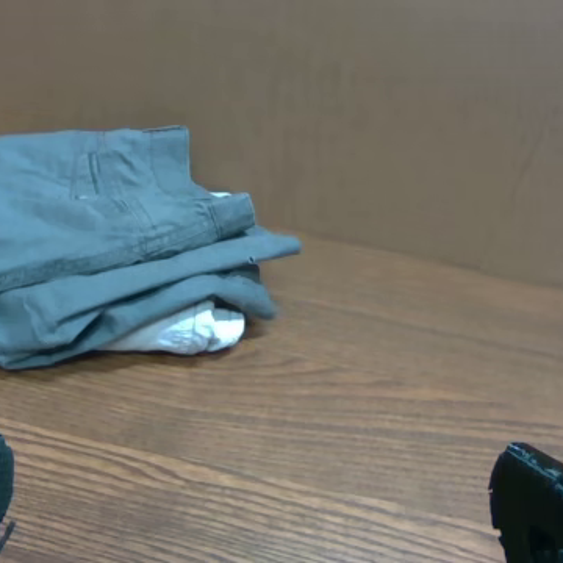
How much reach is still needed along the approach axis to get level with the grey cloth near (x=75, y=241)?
Roughly 27.0 centimeters
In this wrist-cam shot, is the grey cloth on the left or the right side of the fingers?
Left
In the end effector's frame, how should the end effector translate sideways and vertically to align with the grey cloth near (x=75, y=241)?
13.0 centimeters to the left, 6.1 centimeters down
